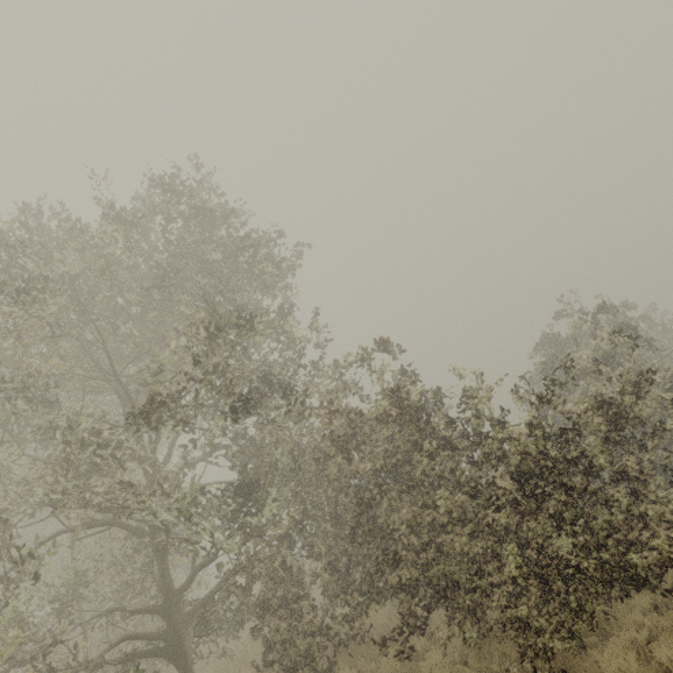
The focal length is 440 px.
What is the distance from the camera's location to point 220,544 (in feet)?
27.3

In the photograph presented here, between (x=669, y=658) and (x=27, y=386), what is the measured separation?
10.2 meters

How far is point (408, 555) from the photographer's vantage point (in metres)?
7.78

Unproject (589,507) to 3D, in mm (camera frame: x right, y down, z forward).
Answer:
(3786, 2555, 6360)

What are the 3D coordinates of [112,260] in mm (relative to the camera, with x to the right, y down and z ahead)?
(-4666, -1583, 9373)

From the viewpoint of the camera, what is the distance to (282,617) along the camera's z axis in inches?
380

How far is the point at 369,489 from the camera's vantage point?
9.74 metres

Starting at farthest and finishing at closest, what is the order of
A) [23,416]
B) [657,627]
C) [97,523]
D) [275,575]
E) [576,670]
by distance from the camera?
[275,575] → [97,523] → [23,416] → [657,627] → [576,670]

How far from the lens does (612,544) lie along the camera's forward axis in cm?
572

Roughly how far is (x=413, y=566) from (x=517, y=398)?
144 inches

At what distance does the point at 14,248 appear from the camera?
25.5 feet

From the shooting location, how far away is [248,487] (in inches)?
337

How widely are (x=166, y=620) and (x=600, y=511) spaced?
8849mm

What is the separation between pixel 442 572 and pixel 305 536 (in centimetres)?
415

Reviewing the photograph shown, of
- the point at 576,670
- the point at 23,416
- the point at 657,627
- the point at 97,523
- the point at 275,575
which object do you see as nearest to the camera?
the point at 576,670

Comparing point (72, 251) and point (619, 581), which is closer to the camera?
point (619, 581)

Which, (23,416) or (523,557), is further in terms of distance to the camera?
(23,416)

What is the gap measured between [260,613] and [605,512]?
730cm

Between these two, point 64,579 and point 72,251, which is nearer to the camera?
point 72,251

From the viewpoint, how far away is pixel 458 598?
25.6 ft

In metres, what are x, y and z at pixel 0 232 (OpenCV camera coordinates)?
(-6.61, -2.06, 8.95)

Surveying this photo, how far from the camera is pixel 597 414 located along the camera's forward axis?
6.56 m

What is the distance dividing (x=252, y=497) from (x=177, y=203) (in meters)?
6.63
